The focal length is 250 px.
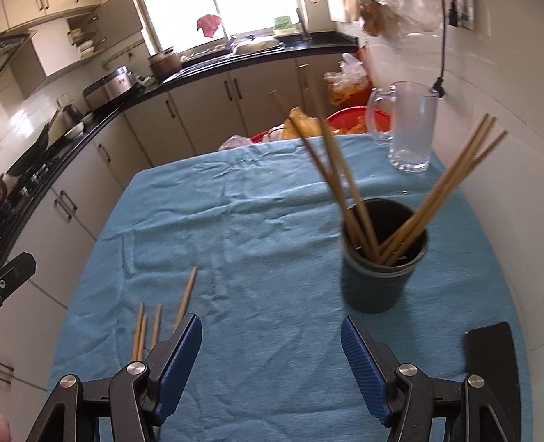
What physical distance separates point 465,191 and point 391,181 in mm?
283

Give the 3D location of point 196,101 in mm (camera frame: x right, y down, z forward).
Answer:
(-433, -714, 1320)

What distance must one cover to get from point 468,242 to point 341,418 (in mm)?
288

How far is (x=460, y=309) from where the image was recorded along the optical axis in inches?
8.82

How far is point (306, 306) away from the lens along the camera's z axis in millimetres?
273

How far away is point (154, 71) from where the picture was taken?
4.699 feet

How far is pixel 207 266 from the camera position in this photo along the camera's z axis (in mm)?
339

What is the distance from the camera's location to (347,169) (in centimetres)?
20.9

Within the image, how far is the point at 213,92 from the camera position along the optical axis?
1284 mm

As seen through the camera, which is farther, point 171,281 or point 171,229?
point 171,229

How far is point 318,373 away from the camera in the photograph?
21.7 cm

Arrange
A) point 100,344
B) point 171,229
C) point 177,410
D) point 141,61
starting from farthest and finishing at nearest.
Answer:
point 141,61 → point 171,229 → point 100,344 → point 177,410

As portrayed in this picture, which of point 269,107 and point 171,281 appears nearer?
point 171,281

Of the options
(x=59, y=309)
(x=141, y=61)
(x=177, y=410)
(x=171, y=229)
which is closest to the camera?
(x=177, y=410)

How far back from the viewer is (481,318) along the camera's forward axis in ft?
0.676

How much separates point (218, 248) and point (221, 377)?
0.183 meters

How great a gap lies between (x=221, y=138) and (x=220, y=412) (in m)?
1.516

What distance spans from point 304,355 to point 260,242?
0.166 metres

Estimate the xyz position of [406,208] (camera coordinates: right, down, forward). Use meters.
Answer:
(0.128, -0.015, 0.216)

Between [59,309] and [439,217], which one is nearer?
[439,217]

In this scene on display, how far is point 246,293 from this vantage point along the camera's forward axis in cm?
29.9

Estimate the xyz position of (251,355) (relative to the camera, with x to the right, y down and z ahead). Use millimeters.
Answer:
(-23, 143, 243)

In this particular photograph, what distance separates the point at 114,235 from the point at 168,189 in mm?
150
